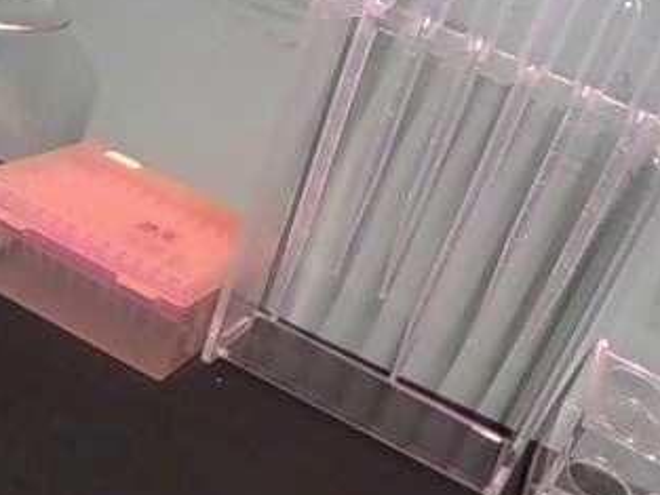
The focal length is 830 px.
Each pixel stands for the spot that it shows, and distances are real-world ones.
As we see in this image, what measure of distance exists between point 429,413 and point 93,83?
25.0 centimetres

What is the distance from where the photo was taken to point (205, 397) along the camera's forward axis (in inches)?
14.85

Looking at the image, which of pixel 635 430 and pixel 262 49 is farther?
pixel 262 49

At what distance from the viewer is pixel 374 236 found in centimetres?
42.3

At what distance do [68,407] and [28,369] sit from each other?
1.09 inches

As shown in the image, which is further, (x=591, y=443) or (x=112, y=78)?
(x=112, y=78)

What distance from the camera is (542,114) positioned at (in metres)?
0.38

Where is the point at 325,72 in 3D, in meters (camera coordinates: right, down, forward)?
(-0.001, -0.085, 0.413)

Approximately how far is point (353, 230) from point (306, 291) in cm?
4.5

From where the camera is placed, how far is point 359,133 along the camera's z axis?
0.41 meters

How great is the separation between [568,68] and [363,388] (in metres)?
0.18

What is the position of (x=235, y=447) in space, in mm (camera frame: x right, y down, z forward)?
(-40, 86, 354)

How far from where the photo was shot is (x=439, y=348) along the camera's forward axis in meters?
0.43

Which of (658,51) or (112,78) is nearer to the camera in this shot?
(658,51)

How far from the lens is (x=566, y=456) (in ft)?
1.10

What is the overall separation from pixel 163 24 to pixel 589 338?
0.859ft

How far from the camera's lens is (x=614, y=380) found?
14.80 inches

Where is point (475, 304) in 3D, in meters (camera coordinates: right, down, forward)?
(0.074, 0.029, 0.415)

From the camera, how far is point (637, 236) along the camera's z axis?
1.073 ft

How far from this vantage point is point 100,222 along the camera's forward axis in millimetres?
384

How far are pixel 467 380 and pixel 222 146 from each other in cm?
17.7
